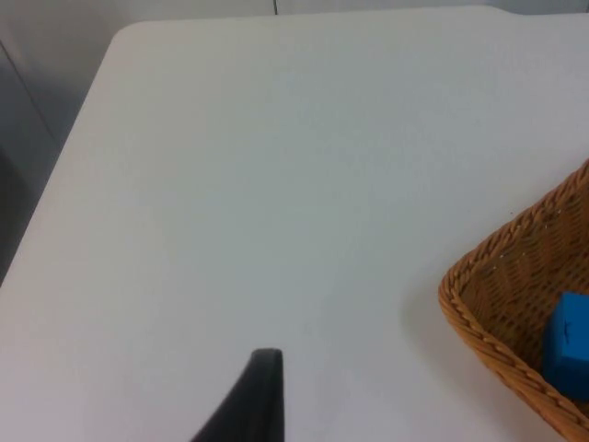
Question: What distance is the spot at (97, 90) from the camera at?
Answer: The camera is 0.677m from the spot at (97, 90).

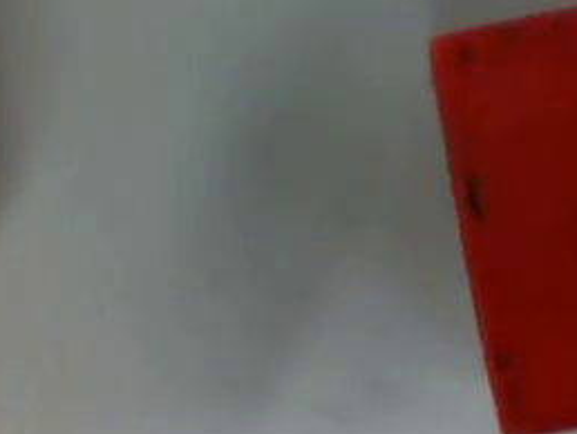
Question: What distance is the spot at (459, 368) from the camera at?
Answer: The camera is 0.209m from the spot at (459, 368).

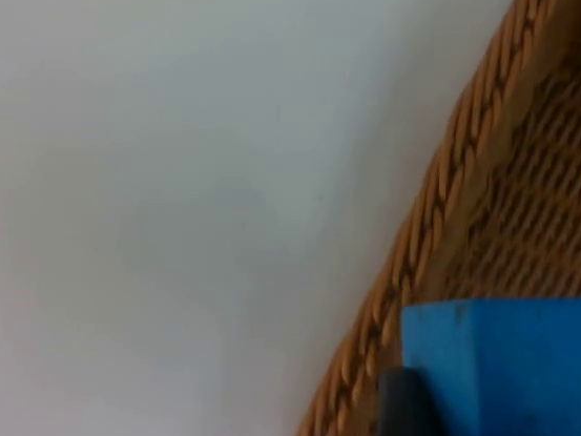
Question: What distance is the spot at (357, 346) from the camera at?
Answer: The camera is 0.221m from the spot at (357, 346).

